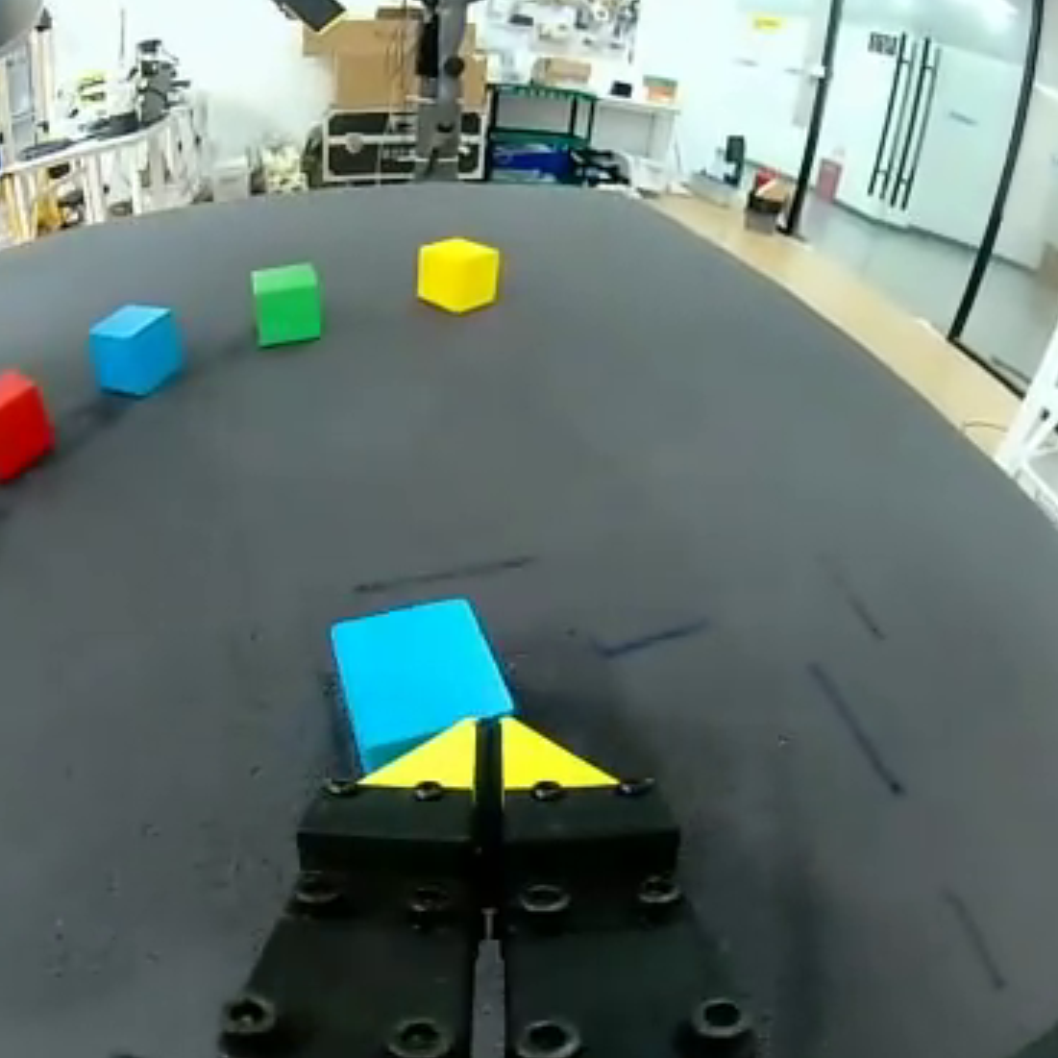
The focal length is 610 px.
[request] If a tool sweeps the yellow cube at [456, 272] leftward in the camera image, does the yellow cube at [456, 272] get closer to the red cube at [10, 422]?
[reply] Yes.
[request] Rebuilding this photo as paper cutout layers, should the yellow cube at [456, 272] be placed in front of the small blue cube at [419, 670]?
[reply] No.
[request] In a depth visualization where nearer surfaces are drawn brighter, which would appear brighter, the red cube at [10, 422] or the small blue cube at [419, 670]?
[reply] The small blue cube.
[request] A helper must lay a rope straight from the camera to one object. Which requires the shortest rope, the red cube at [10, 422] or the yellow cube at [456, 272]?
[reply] The red cube.
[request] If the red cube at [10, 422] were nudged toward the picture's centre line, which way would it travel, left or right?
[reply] Right.
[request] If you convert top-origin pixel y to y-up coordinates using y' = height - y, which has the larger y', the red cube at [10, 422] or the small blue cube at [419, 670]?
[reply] The red cube.
